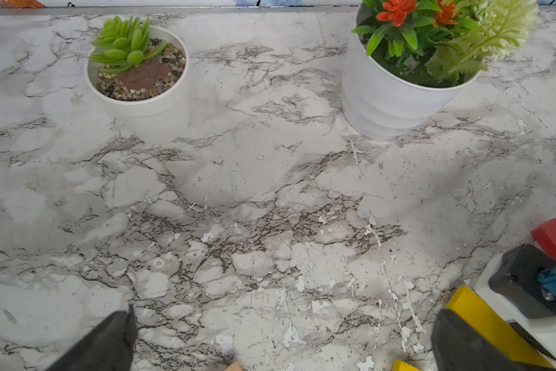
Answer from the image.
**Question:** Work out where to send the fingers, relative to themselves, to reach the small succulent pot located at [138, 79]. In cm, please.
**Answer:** left 12.8 cm, up 1.5 cm and forward 21.7 cm

